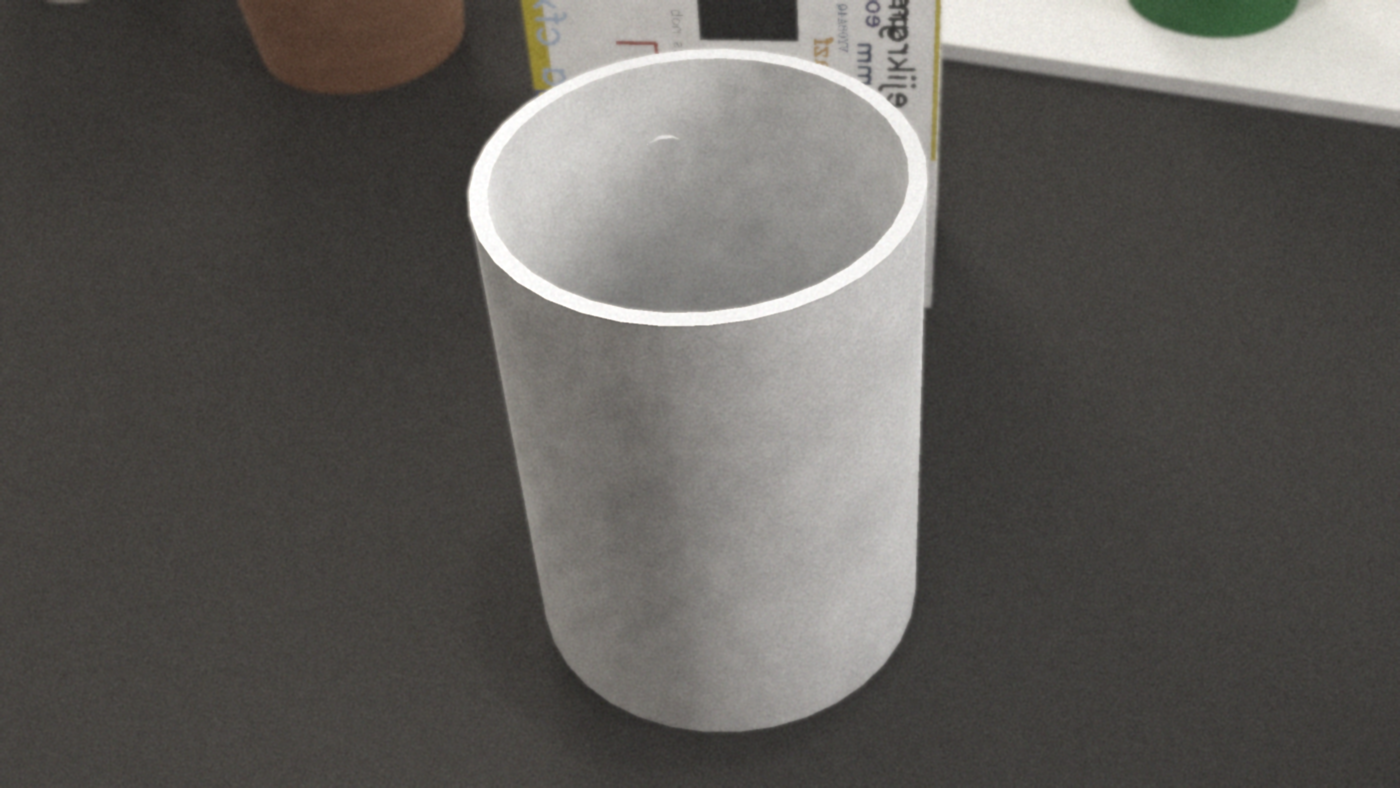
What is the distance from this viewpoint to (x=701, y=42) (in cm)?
39.4

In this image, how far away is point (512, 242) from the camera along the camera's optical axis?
32.9 centimetres

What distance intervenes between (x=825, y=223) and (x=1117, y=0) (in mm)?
216

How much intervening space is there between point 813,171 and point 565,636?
0.104 meters

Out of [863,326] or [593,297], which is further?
[593,297]

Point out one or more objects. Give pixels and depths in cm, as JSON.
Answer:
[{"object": "mug", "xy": [722, 428], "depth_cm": 29.5}]

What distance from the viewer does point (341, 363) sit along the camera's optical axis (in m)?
0.438

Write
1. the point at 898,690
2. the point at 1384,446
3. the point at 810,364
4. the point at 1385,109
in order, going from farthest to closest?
1. the point at 1385,109
2. the point at 1384,446
3. the point at 898,690
4. the point at 810,364

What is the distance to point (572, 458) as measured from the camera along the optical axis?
0.311m

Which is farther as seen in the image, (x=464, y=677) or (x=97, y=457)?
(x=97, y=457)

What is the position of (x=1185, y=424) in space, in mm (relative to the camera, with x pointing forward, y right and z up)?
(405, 109, -7)

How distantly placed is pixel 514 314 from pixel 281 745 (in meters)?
0.114

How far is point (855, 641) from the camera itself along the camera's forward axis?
347 mm

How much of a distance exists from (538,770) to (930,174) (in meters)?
0.161

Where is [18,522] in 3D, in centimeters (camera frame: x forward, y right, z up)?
(40.6, -15.3, -2.9)

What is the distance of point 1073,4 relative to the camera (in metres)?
0.525

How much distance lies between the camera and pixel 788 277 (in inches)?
14.40

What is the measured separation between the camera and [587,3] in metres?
0.391
